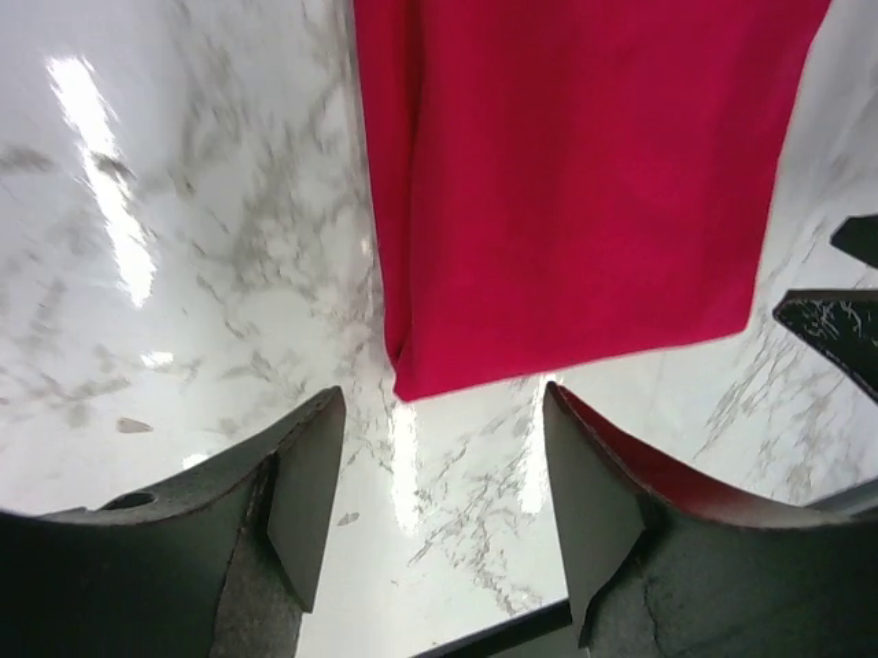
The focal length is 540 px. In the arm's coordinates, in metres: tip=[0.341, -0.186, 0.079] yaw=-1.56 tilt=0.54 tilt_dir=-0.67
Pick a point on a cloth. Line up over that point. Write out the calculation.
Cloth: at (574, 154)
Going straight down, the gripper lands at: (387, 315)
Offset right in the picture ≈ 0.067 m
Offset up in the picture ≈ 0.054 m
Picture right, in the arm's axes = (cos(yaw), sin(yaw)) = (cos(-1.56), sin(-1.56)) = (0.011, -1.000)
Picture up, in the arm's axes = (-sin(yaw), cos(yaw)) = (1.000, 0.011)
Move = offset right * picture right + offset up * picture up = 0.067 * (0.011, -1.000) + 0.054 * (1.000, 0.011) = (0.055, -0.066) m
Goal = tip + move = (0.341, -0.186) + (0.055, -0.066) = (0.396, -0.252) m
Length of the move = sqrt(0.055^2 + (-0.066)^2) = 0.086 m
Already lined up (within 0.02 m)? 0.086 >= 0.02, so no
